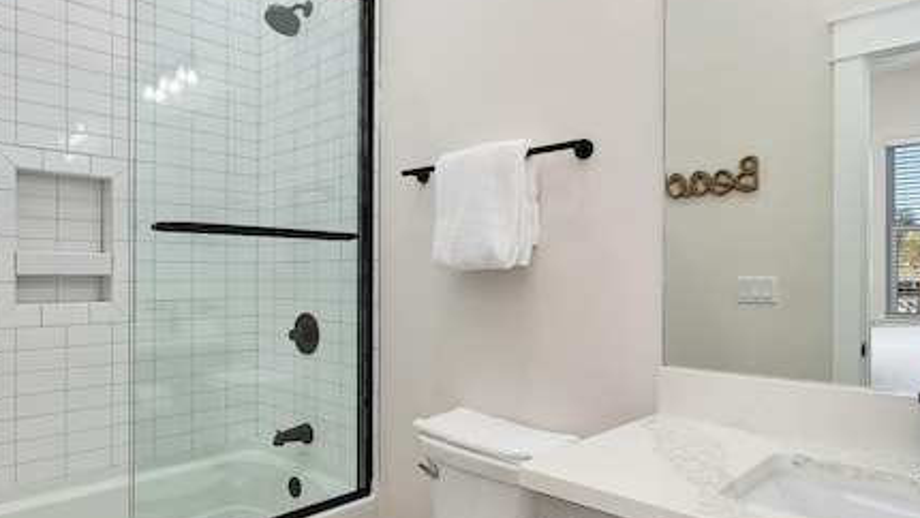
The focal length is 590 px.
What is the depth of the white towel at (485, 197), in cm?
145.9
